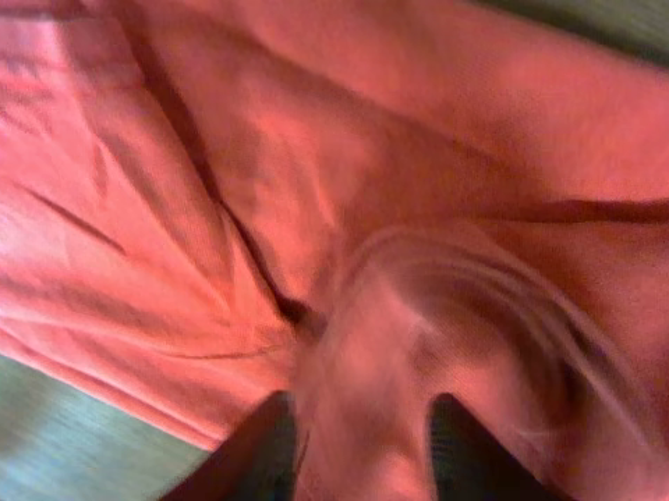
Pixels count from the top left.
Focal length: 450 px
Is the fabric located at (371,103) less than 32 mm away from the gripper tips or not? Answer in JSON. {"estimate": false}
